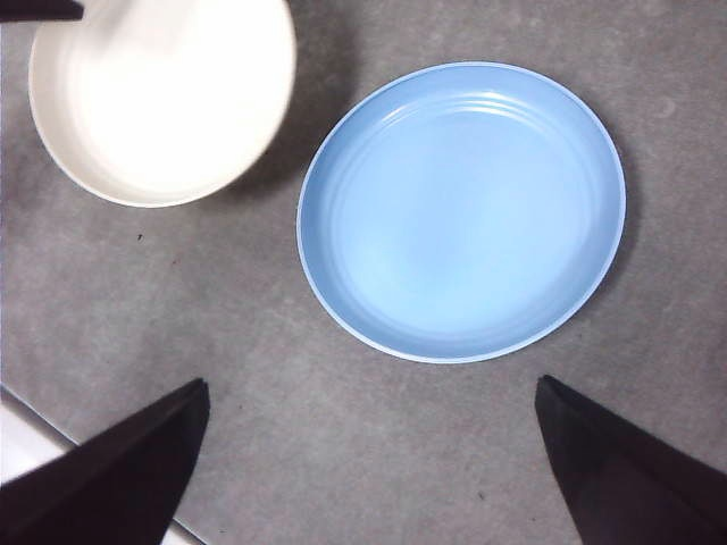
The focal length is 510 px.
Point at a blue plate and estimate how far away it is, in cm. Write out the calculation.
Location: (462, 203)
Edge pixels: (298, 212), (624, 212)
Apparent size = 624 - 298 = 326 px
Actual size ≈ 19.7 cm
Depth = focal length × actual size / apparent size = 510 × 19.7 / 326 = 30.8 cm
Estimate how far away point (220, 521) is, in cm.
31.9
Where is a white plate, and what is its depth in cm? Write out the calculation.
Location: (160, 97)
Edge pixels: (31, 103), (287, 103)
Apparent size = 287 - 31 = 256 px
Actual size ≈ 19.0 cm
Depth = focal length × actual size / apparent size = 510 × 19.0 / 256 = 37.9 cm
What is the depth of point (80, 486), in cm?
7.7
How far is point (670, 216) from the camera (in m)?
0.30
